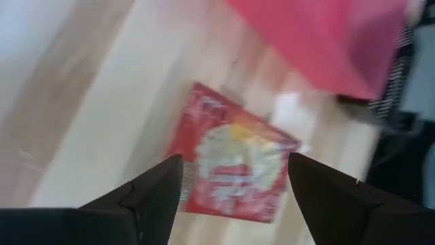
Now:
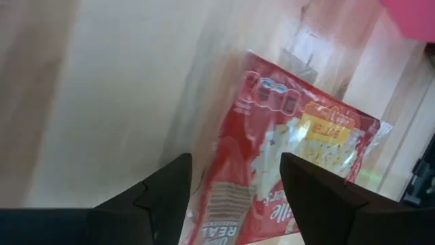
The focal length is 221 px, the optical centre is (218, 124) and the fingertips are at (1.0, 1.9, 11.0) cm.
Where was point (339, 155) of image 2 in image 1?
[265, 158]
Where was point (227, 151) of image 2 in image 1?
[179, 138]
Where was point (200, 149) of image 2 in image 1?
[163, 136]
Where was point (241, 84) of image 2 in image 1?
[191, 97]
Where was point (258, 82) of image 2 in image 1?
[202, 98]
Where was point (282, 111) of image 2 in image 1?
[218, 118]
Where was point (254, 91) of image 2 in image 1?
[198, 101]
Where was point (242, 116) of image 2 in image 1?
[190, 117]
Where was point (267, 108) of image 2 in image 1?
[207, 114]
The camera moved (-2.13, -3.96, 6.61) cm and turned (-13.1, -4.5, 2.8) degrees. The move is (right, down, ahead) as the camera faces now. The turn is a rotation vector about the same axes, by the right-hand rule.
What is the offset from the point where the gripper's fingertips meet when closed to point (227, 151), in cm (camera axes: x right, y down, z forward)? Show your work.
Same point in image 1: (179, 138)
Lens distortion: small
Without the rotation = (179, 138) rotated by (13.1, 4.5, -2.8) degrees = (196, 89)
Shift in y = 89 − 151 = -62 px
Pixels from centre = 89 − 124 = -35 px
Depth = (focal length × move down − pixels from centre × move ahead) / shift = (221 × (-3.96) − (-35) × 6.61) / (-62) = (-875.16 − (-231.35)) / (-62) = -643.81 / (-62) = 10.4 cm
Right of the camera = (x − centre x) × depth / focal length = (227 − 218) × 10.4 / 221 = 0.4 cm
Down from the camera = (y − centre y) × depth / focal length = (151 − 124) × 10.4 / 221 = 1.3 cm
Offset = (right, down, depth) − fingertips = (0.4, 1.3, 10.4) − (1.0, 1.9, 11.0) = (-0.6, -0.6, -0.6) cm
If I closed now, would that point be between the fingertips? yes
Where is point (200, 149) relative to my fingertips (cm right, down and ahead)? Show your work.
Same point in image 1: (163, 136)
Lens distortion: small
Without the rotation = (163, 136) rotated by (13.1, 4.5, -2.8) degrees = (180, 88)
Shift in y = 88 − 149 = -61 px
Pixels from centre = 88 − 124 = -36 px
Depth = (focal length × move down − pixels from centre × move ahead) / shift = (221 × (-3.96) − (-36) × 6.61) / (-61) = (-875.16 − (-237.96)) / (-61) = -637.2 / (-61) = 10.4 cm
Right of the camera = (x − centre x) × depth / focal length = (200 − 218) × 10.4 / 221 = -0.8 cm
Down from the camera = (y − centre y) × depth / focal length = (149 − 124) × 10.4 / 221 = 1.2 cm
Offset = (right, down, depth) − fingertips = (-0.8, 1.2, 10.4) − (1.0, 1.9, 11.0) = (-1.8, -0.7, -0.6) cm
If I closed now, would that point be between the fingertips? yes
